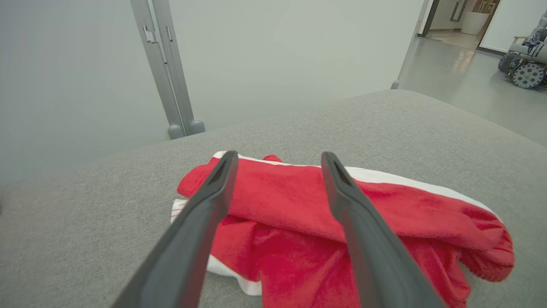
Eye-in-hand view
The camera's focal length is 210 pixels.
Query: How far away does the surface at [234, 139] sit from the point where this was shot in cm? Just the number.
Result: 35.0
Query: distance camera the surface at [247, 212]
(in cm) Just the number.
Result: 17.4
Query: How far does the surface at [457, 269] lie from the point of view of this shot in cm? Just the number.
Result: 14.1
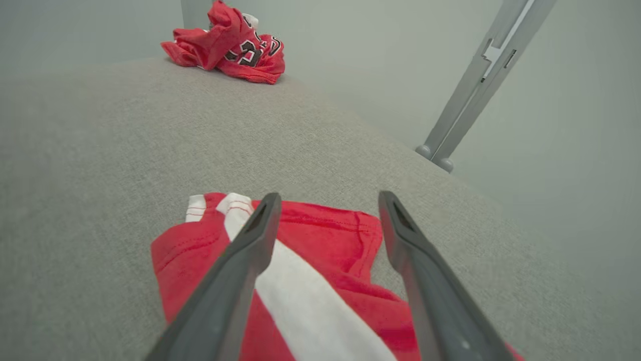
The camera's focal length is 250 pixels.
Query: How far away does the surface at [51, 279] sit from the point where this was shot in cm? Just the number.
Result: 15.1
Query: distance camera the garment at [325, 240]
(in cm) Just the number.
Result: 19.3
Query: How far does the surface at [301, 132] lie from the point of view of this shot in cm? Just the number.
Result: 31.5
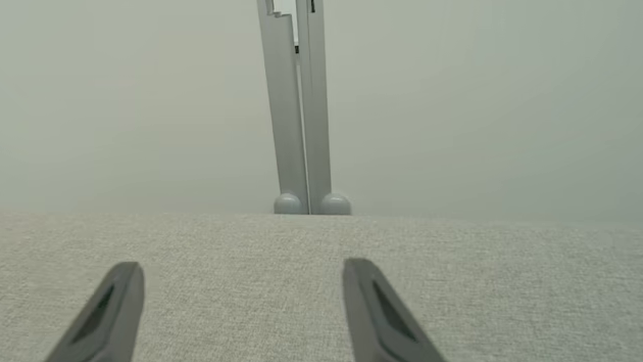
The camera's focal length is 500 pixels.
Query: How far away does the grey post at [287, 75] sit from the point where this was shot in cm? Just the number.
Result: 63.5
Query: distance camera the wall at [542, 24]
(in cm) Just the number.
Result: 56.7
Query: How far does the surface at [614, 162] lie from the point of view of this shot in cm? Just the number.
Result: 60.7
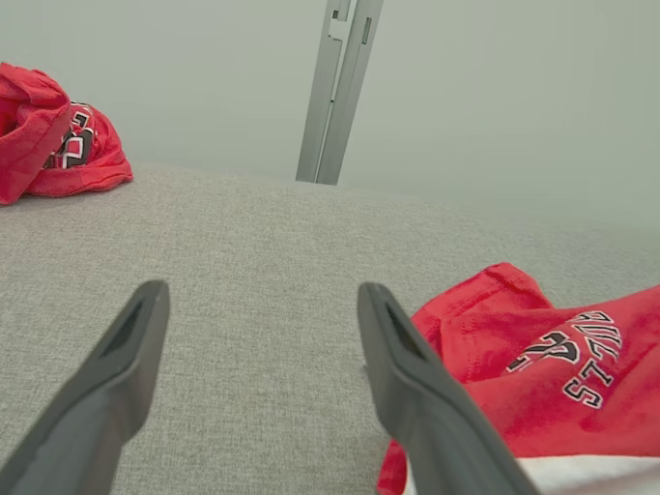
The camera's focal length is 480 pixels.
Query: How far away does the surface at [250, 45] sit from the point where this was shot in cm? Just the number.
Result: 69.5
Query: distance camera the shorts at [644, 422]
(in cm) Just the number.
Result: 22.2
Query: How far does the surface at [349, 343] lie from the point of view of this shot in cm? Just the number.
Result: 27.3
